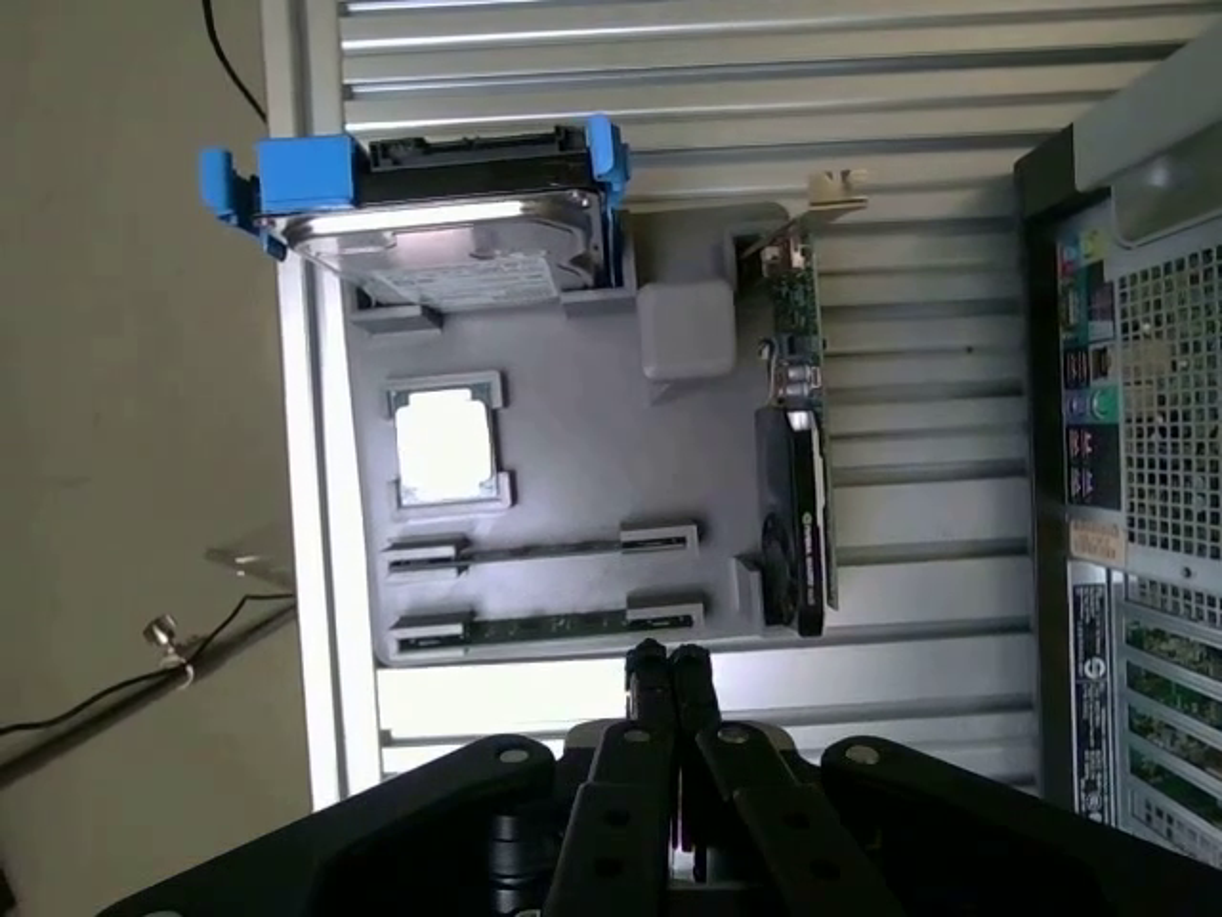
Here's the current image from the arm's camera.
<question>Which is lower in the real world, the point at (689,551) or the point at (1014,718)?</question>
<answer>The point at (1014,718)</answer>
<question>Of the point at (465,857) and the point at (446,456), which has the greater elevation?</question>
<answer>The point at (465,857)</answer>
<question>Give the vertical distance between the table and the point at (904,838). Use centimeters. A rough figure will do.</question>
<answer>27cm</answer>
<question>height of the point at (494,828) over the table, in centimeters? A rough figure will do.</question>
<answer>27cm</answer>
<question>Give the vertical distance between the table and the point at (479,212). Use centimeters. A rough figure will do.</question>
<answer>15cm</answer>
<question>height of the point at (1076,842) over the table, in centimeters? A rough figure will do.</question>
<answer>29cm</answer>
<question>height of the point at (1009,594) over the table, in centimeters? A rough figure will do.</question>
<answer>0cm</answer>
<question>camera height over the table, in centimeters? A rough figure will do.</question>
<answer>37cm</answer>
